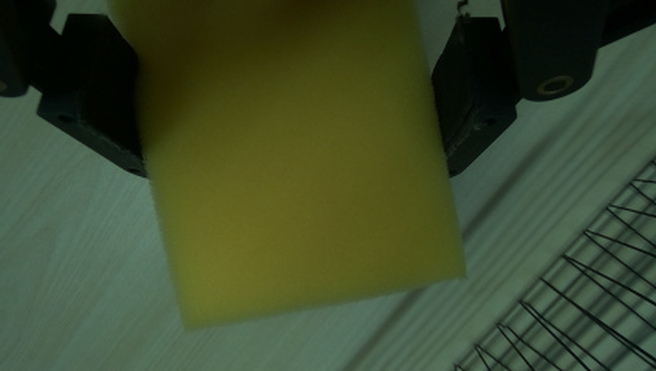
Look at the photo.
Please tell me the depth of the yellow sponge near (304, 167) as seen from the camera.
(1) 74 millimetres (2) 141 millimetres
(1)
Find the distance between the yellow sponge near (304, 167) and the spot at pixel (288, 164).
3 millimetres
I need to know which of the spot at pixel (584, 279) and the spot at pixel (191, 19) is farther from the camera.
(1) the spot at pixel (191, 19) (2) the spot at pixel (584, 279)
(2)
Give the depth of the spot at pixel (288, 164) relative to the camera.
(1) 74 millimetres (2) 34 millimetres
(1)
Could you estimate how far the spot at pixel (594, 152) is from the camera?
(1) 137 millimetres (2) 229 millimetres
(1)
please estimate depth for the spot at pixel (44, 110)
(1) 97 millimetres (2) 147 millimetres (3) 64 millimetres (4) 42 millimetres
(3)
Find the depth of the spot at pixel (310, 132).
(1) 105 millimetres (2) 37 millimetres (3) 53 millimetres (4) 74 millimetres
(4)
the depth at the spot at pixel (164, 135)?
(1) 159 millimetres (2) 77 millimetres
(2)
